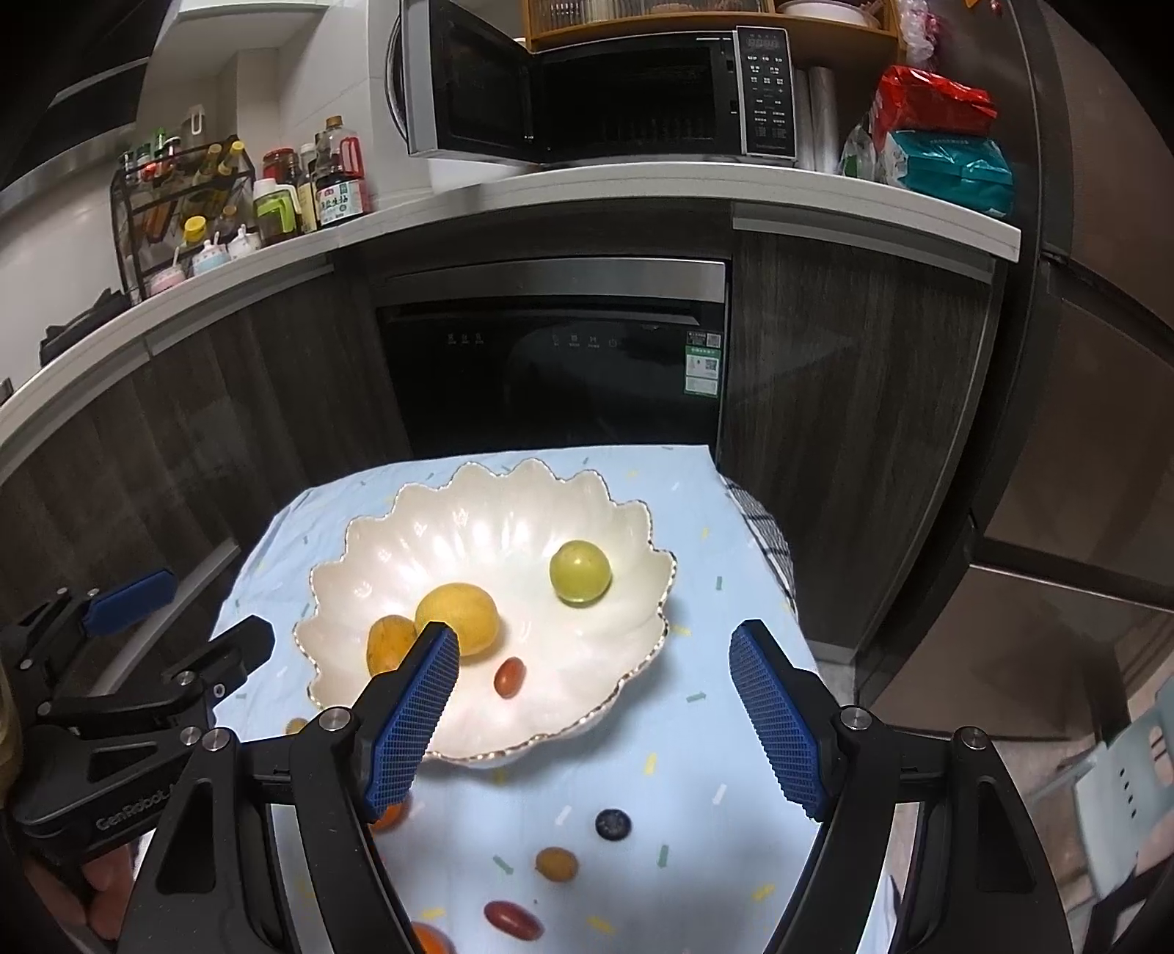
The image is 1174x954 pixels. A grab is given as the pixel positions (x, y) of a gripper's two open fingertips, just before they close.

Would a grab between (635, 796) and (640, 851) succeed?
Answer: No

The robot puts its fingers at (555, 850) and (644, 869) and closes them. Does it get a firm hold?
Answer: No

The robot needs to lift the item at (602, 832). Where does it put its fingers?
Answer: [[577, 830], [649, 819]]

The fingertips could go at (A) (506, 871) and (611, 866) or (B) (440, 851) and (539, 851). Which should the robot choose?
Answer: A

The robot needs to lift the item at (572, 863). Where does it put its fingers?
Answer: [[536, 892], [580, 837]]

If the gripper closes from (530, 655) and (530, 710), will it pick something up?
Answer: No

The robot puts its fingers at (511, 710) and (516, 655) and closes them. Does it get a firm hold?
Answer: Yes

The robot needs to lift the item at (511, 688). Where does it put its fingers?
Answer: [[486, 677], [536, 685]]

